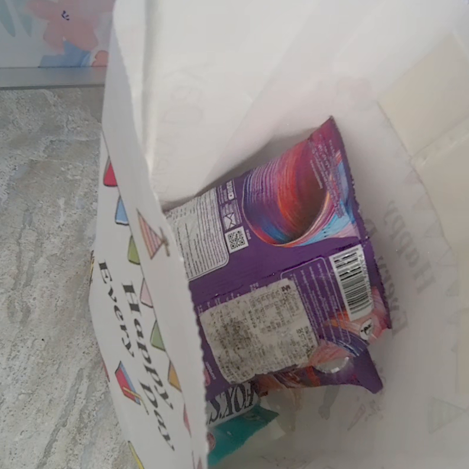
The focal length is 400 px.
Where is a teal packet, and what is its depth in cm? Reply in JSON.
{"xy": [227, 437], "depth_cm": 25.5}
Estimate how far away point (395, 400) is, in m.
0.209
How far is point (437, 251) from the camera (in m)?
0.207
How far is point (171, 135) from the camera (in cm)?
19.5
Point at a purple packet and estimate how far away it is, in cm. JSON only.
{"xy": [282, 272], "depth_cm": 22.3}
